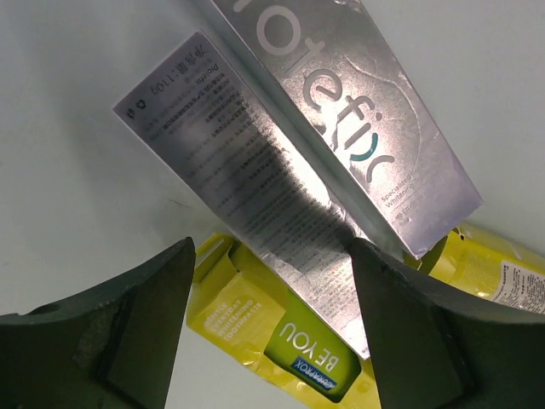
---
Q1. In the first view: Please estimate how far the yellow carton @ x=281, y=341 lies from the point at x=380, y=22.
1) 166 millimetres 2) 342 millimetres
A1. 1) 166 millimetres

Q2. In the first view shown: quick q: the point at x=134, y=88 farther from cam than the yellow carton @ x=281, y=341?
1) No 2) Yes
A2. 1) No

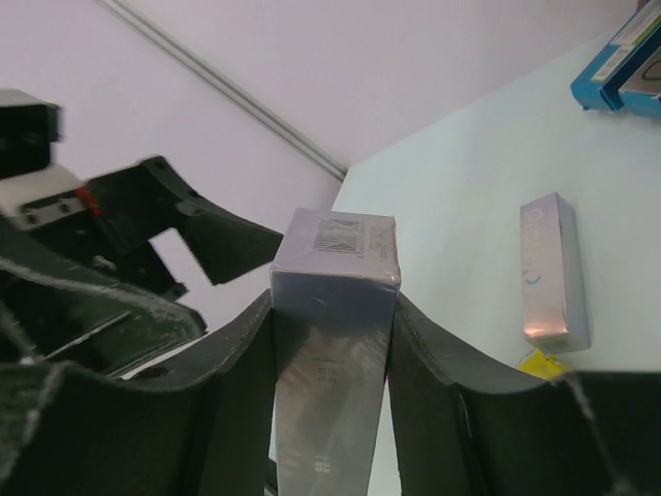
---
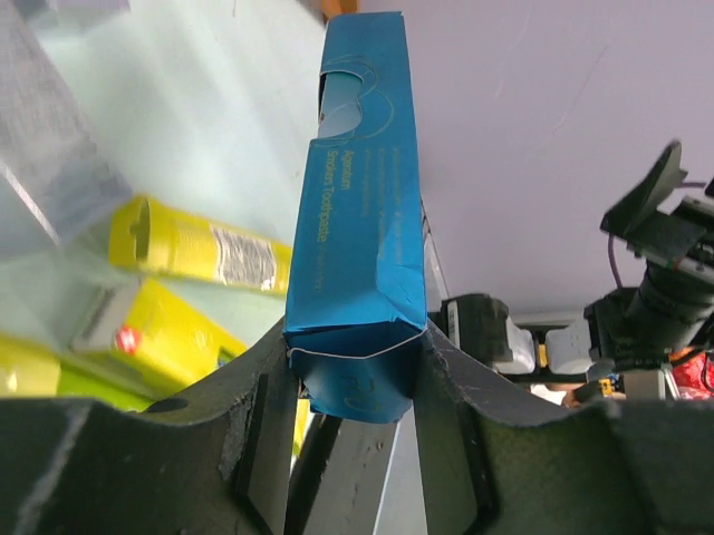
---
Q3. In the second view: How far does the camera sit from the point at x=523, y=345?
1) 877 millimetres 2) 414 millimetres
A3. 2) 414 millimetres

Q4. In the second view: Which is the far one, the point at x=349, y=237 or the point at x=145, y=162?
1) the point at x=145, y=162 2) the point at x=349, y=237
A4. 1) the point at x=145, y=162

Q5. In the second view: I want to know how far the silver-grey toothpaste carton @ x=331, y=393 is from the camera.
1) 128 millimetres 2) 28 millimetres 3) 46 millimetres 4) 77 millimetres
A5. 1) 128 millimetres

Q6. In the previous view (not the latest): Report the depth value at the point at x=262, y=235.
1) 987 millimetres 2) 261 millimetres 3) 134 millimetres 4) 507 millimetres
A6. 2) 261 millimetres

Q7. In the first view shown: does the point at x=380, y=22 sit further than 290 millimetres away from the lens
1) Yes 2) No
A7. 2) No

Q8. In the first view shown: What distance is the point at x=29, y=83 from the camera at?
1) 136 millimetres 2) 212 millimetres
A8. 1) 136 millimetres

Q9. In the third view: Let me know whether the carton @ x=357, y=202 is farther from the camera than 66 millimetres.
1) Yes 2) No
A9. 1) Yes

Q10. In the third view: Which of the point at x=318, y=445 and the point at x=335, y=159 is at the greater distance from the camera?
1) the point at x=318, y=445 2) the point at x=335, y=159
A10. 1) the point at x=318, y=445

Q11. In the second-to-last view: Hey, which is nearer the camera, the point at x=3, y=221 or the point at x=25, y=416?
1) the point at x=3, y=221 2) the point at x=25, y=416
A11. 2) the point at x=25, y=416

